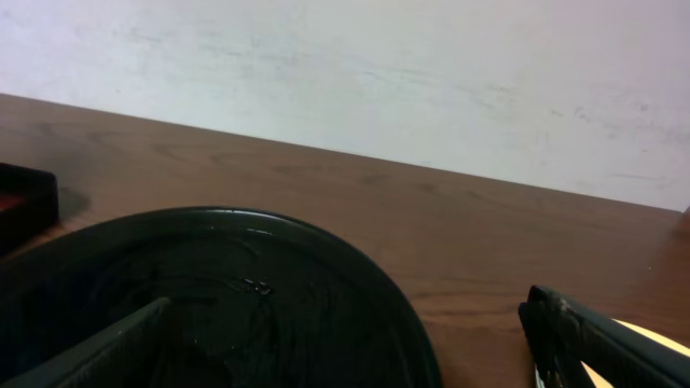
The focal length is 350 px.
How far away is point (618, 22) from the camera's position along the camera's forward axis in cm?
50.1

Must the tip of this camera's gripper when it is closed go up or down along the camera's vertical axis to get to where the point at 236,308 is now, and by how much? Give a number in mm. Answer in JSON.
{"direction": "down", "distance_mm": 66}

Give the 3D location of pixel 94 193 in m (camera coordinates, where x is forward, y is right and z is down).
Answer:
(0.429, -0.307, 0.001)

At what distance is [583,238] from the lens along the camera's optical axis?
0.50m

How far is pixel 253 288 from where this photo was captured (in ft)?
1.07

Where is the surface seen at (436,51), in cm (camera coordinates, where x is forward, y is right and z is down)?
(54.5, 14.7, -22.1)

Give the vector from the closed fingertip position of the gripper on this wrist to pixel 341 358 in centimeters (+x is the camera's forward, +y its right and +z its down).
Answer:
(18.1, 0.0, 9.6)

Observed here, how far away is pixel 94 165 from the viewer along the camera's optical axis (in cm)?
48.6

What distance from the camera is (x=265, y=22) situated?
55.0 centimetres

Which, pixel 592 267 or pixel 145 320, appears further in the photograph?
pixel 592 267

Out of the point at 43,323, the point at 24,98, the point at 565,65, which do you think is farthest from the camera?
the point at 24,98

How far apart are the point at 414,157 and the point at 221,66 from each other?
0.37 meters

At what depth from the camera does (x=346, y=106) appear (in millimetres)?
603

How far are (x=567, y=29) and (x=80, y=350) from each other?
2.125ft

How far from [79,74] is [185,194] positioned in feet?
1.28

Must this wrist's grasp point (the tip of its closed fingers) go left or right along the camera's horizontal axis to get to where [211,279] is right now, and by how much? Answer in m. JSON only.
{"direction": "left", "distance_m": 0.122}

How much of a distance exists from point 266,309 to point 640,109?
642 millimetres

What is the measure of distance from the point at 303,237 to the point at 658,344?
0.34m

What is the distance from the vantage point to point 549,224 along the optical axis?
0.52 m

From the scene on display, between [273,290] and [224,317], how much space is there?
0.05 meters

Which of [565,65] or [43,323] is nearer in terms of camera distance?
[43,323]

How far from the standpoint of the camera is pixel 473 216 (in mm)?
511

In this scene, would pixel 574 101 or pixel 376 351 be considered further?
pixel 574 101

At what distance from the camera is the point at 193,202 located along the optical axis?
0.44 metres

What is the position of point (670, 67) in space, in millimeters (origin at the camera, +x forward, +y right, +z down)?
(521, 493, -188)

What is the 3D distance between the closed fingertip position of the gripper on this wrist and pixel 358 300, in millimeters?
245

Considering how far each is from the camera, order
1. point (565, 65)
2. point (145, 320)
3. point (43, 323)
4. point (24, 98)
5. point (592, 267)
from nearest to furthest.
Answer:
point (145, 320), point (43, 323), point (592, 267), point (565, 65), point (24, 98)
